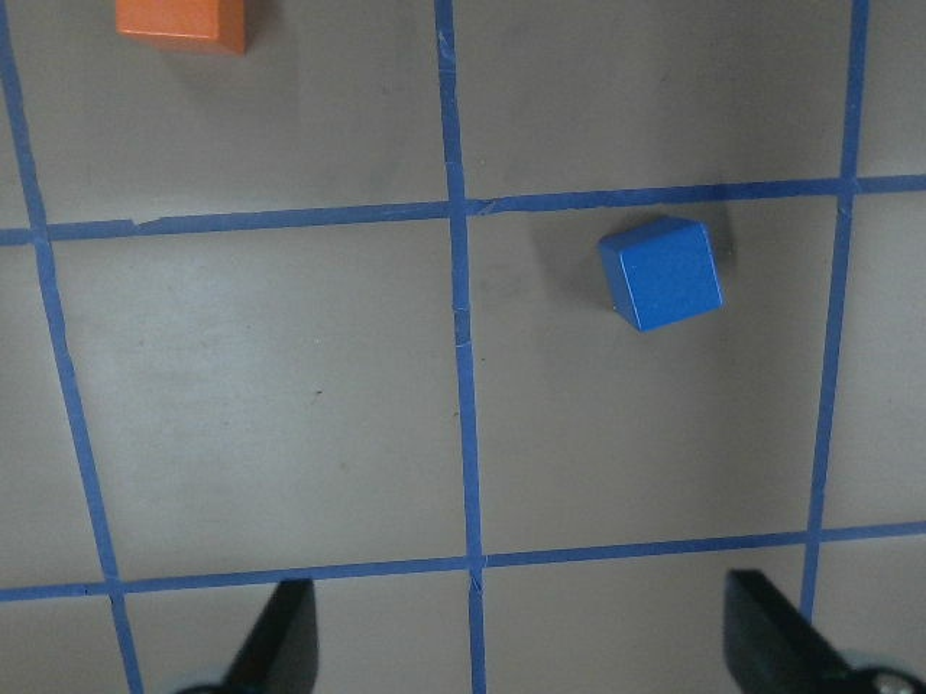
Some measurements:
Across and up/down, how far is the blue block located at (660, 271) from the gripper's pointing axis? right by 0.092 meters / up by 0.076 meters
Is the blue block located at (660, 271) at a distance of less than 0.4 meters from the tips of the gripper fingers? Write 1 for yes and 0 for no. 1
